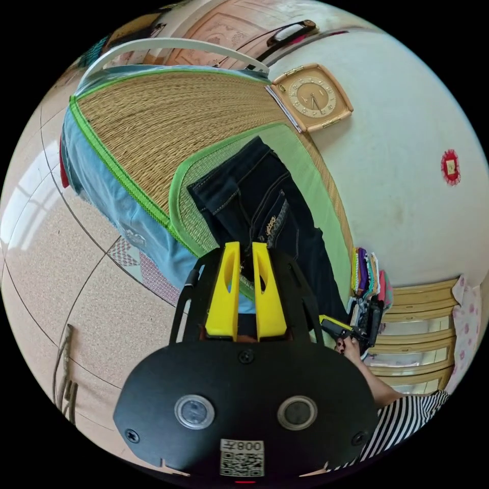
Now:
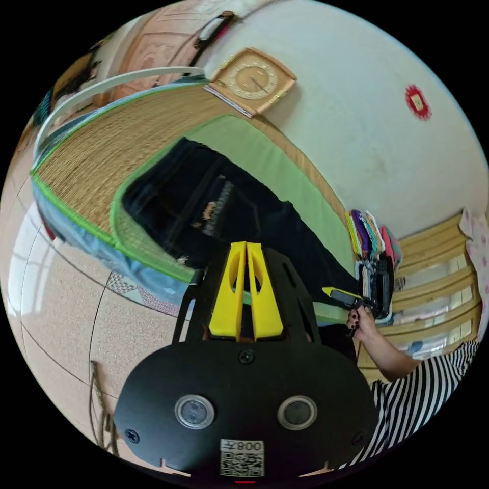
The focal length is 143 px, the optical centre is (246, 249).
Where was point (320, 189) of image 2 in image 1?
[340, 221]
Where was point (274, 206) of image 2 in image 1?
[310, 232]
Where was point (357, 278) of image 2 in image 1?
[348, 313]
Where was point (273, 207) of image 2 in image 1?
[309, 232]
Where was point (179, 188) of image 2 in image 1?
[249, 192]
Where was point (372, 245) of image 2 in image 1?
[368, 285]
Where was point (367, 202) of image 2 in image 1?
[374, 245]
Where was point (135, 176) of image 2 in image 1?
[202, 155]
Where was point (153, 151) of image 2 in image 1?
[220, 134]
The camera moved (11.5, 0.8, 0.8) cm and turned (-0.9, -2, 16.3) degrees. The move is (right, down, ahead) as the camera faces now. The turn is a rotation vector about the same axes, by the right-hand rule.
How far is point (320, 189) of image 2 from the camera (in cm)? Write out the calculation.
Same point in image 1: (340, 221)
Lens distortion: too large to triangulate
Depth: about 87.8 cm
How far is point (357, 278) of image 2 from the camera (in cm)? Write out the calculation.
Same point in image 1: (348, 313)
Lens distortion: too large to triangulate
Depth: about 88.0 cm
